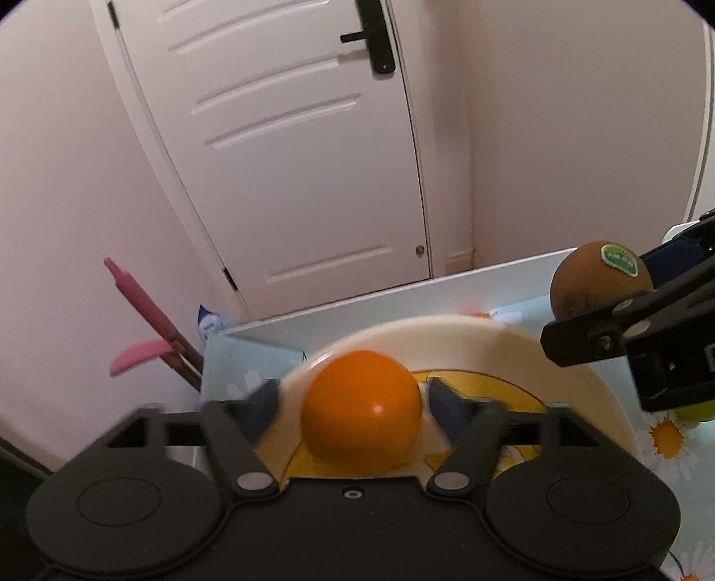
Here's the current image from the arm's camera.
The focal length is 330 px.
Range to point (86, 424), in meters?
The camera is 0.452 m from point (86, 424).
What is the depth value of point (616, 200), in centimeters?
I'd say 41.8 cm.
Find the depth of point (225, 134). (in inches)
Around 33.8 in.
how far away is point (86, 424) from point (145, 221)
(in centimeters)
About 60.1 cm apart.
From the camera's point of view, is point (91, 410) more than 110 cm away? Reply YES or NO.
NO
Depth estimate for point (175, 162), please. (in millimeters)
The camera is 882 mm from point (175, 162).
